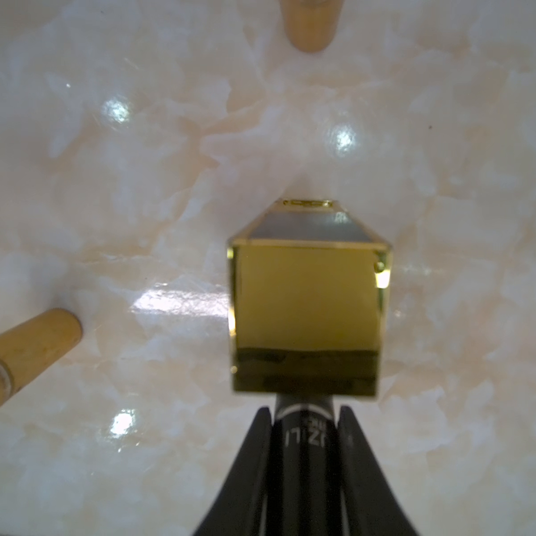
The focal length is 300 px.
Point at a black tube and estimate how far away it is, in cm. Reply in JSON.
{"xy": [303, 473], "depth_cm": 6.6}
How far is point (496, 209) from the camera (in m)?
0.114
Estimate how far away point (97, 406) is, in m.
0.134
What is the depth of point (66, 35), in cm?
10.1
